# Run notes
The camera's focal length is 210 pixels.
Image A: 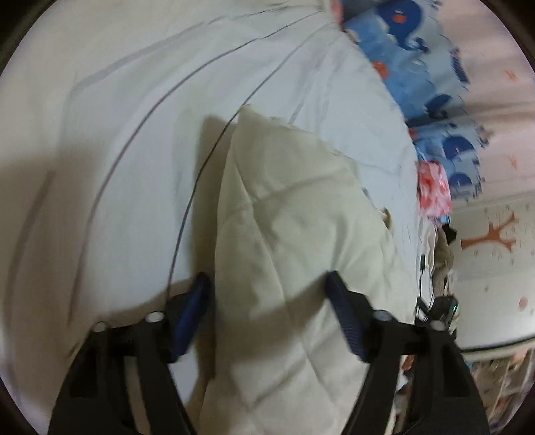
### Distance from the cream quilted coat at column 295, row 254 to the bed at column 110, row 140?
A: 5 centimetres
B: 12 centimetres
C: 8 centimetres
B

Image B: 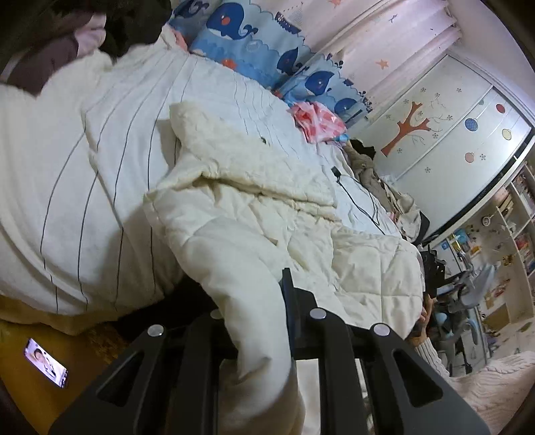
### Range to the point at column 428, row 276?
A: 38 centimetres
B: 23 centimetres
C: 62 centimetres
A

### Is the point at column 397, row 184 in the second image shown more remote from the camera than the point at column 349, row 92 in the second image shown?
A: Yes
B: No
A

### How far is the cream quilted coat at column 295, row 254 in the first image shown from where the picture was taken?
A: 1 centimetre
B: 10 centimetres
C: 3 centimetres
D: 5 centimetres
B

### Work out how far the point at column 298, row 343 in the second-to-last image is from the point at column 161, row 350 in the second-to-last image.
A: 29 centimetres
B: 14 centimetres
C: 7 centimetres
C

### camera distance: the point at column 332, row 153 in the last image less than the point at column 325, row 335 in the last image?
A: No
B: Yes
A

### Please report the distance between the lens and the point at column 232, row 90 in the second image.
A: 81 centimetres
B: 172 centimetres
A

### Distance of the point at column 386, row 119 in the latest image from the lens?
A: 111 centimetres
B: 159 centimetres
B

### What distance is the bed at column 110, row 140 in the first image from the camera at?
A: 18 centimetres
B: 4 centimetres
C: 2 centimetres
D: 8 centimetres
D

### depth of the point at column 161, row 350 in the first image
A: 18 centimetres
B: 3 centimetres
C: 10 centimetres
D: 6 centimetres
D

